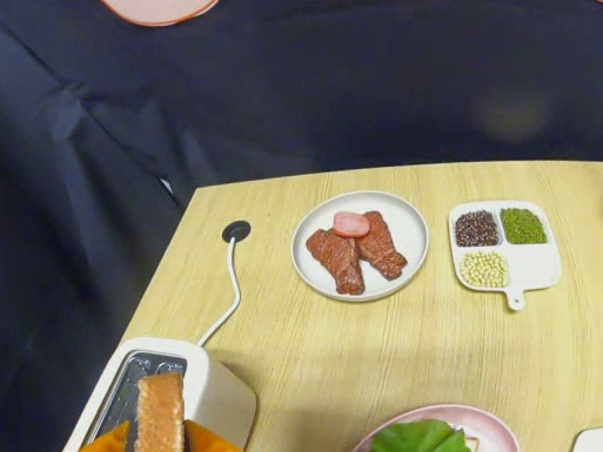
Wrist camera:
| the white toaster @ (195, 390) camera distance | 11.7 inches |
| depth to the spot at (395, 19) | 21.7 inches |
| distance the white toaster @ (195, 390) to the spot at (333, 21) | 26.1 inches |
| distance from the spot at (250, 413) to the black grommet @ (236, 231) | 15.5 inches |
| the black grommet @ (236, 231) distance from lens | 27.6 inches |
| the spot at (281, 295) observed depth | 22.1 inches |
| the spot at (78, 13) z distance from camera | 25.6 inches |
